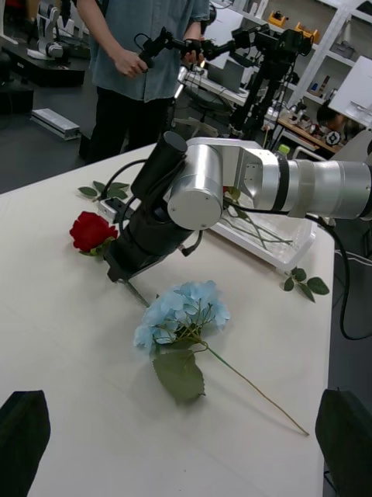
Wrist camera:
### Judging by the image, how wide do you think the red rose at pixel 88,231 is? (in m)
Best guess: 0.064 metres.

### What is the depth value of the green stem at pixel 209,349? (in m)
Looks like 0.500 metres.

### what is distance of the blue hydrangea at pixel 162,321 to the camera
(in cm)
The blue hydrangea at pixel 162,321 sits about 45.8 centimetres away.

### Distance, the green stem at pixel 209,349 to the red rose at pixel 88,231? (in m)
0.298 metres

